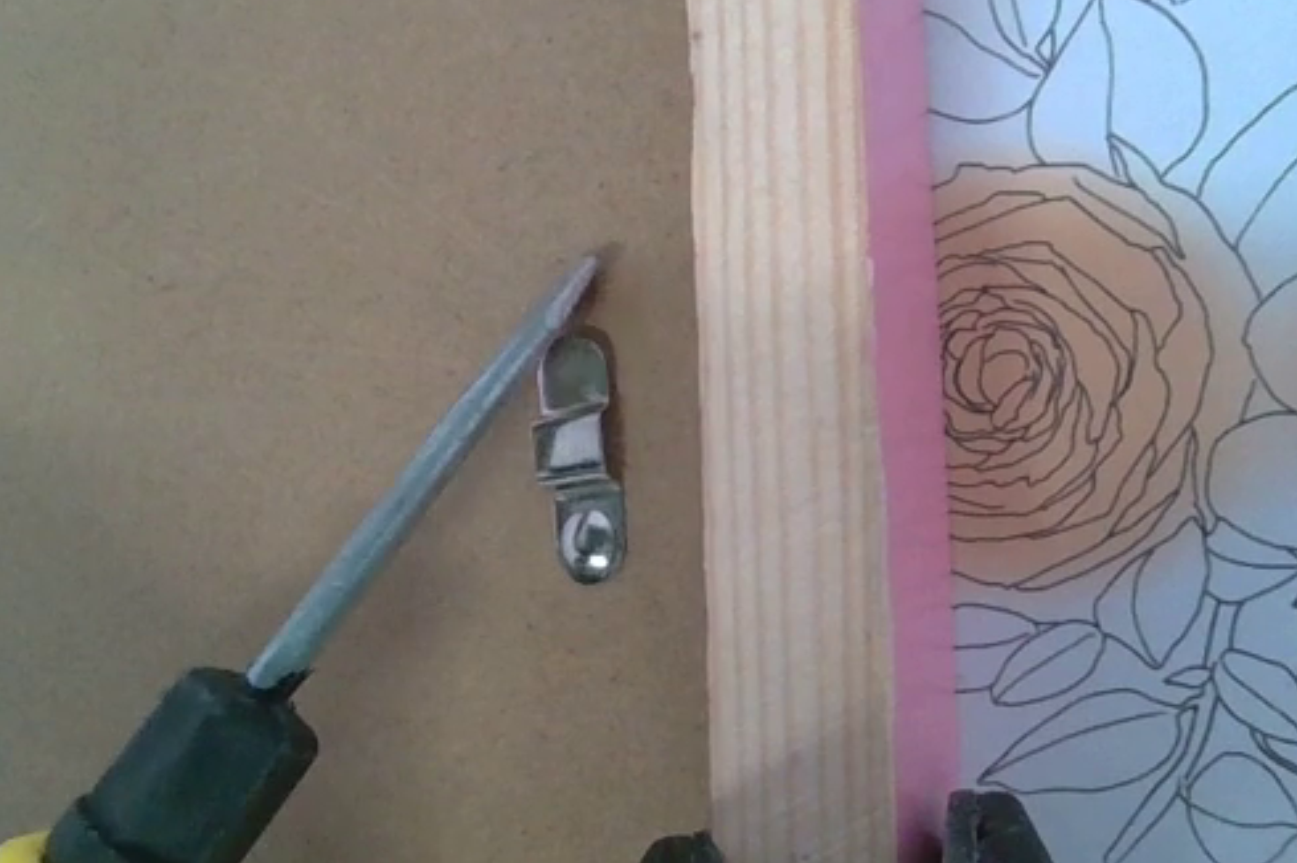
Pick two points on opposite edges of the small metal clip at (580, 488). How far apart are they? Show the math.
Physical span: about 2.5 cm
Edges: (564, 338), (591, 582)
Apparent span = sqrt((591 - 564)^2 + (582 - 338)^2) = 245 px
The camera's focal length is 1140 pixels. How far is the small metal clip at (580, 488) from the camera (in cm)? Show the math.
Depth = focal length * physical span / apparent span = 1140 * 2.5 / 245 = 11.6 cm
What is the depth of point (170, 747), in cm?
9.2
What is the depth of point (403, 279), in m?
0.12
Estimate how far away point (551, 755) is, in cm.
11.2
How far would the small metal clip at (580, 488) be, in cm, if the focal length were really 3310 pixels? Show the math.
Depth = focal length * physical span / apparent span = 3310 * 2.5 / 245 = 33.8 cm
